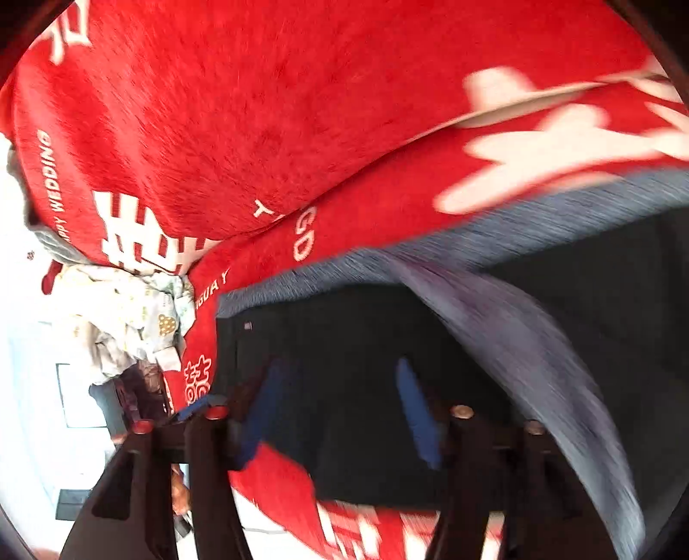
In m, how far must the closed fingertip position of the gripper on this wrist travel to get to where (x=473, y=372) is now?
0.083

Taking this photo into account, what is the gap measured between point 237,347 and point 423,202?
30.7 centimetres

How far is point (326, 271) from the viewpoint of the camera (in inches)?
9.82

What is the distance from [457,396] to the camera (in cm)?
14.6

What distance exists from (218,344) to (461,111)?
1.479 ft

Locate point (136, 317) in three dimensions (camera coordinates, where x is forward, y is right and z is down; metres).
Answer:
(0.501, -0.518, 0.068)

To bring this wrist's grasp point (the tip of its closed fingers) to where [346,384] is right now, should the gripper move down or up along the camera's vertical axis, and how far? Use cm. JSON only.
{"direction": "down", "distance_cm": 4.1}

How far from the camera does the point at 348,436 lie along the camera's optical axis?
0.190 metres

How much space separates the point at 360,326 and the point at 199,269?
0.431 meters

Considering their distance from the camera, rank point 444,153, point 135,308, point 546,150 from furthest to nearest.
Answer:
point 135,308
point 444,153
point 546,150

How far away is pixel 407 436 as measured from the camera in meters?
0.160

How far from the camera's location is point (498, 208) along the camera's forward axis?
15.4 centimetres

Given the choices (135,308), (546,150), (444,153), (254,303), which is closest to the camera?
(546,150)

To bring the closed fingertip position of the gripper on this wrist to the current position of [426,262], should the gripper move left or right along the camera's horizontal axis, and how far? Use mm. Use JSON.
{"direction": "right", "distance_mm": 58}

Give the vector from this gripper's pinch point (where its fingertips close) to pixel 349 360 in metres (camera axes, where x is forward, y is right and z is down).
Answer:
(0.082, 0.003, 0.022)

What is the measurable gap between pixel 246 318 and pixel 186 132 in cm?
24.9

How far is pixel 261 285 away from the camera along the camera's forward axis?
1.060 feet

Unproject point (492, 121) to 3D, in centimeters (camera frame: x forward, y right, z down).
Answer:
(15.4, 11.9, -13.5)

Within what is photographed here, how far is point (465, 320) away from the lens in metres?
0.152

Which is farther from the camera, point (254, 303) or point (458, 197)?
point (254, 303)

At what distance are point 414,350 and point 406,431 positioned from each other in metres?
0.059

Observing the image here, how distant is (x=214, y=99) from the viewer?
132mm

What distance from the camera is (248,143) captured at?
17.3 cm

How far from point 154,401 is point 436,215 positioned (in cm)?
88.4

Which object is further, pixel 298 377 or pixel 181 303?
pixel 181 303

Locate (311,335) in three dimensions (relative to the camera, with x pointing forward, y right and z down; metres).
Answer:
(0.247, -0.031, 0.044)

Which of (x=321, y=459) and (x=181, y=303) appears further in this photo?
(x=181, y=303)
